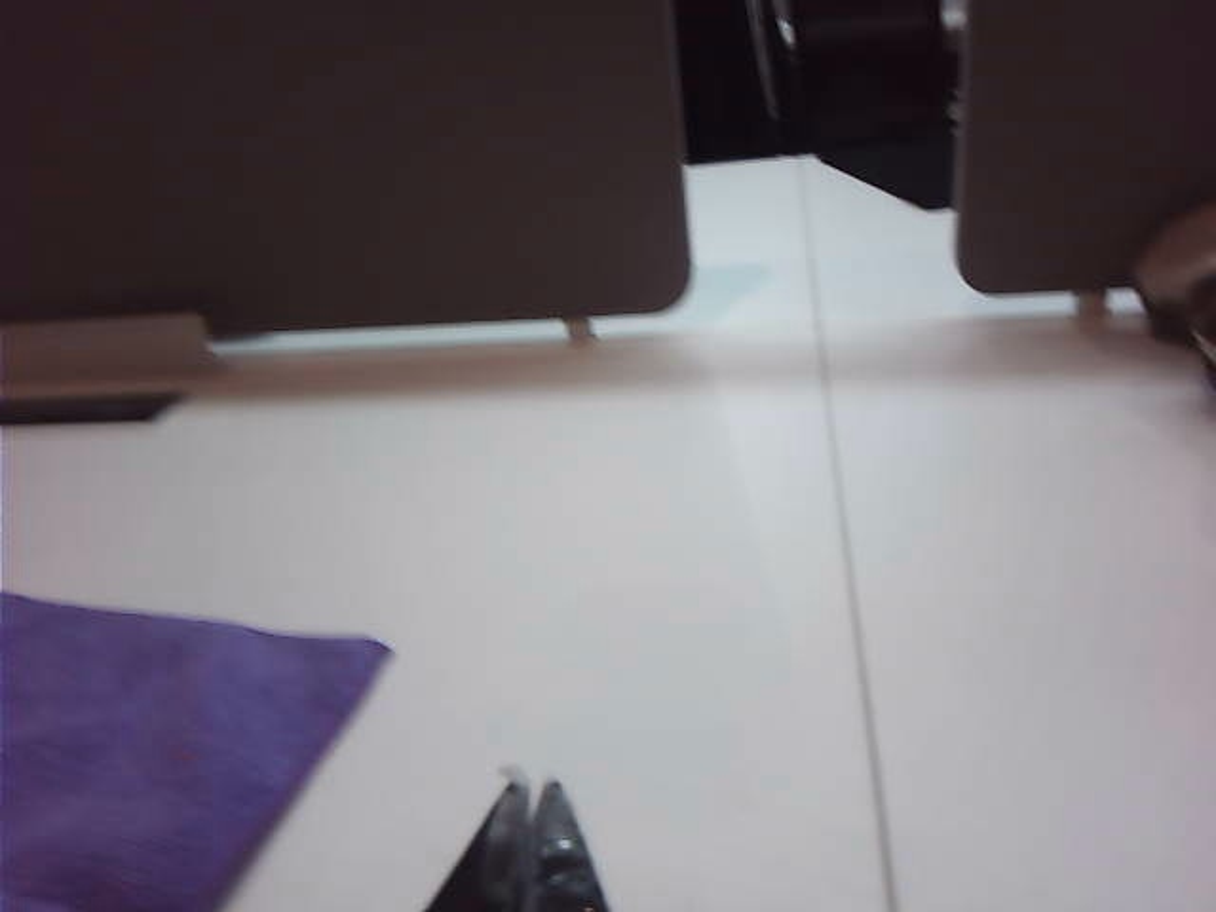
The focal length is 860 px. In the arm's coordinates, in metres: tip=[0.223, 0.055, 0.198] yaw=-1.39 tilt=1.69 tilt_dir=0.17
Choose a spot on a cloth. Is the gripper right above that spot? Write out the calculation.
Cloth: at (154, 734)
Where the gripper would land: below the picture
Error right in the picture ≈ -0.214 m
Error up in the picture ≈ 0.211 m
Picture right, in the arm's axes = (cos(yaw), sin(yaw)) = (cos(-1.39), sin(-1.39)) = (0.180, -0.984)
Picture up, in the arm's axes = (-sin(yaw), cos(yaw)) = (0.984, 0.180)
Move = error right × picture right + error up × picture up = -0.214 × (0.180, -0.984) + 0.211 × (0.984, 0.180) = (0.169, 0.249) m
Target = tip + move = (0.223, 0.055) + (0.169, 0.249) = (0.392, 0.304) m
Length of the move = √(0.169² + 0.249²) = 0.301 m
Lined up (within 0.02 m)? 0.301 ≥ 0.02, so no
